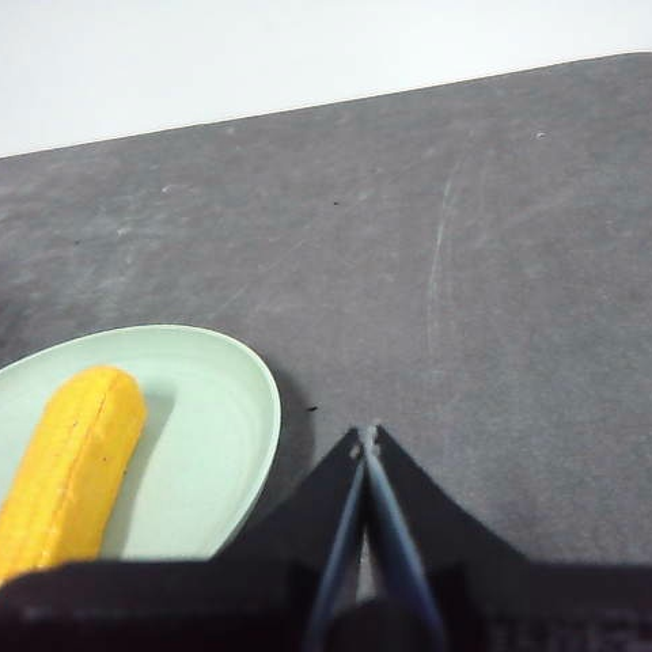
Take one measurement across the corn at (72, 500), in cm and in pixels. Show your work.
Real size: about 4.0 cm
Edge pixels: (14, 479), (109, 514)
Size in the image = sqrt((109 - 14)^2 + (514 - 479)^2) = 101 px
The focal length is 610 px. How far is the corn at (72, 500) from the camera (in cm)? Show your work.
Distance = focal length * real size / size in the image = 610 * 4.0 / 101 = 24.2 cm
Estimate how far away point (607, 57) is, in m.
0.721
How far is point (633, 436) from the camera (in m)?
0.268
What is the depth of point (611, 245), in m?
0.393
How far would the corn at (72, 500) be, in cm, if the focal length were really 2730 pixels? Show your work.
Distance = focal length * real size / size in the image = 2730 * 4.0 / 101 = 108.1 cm
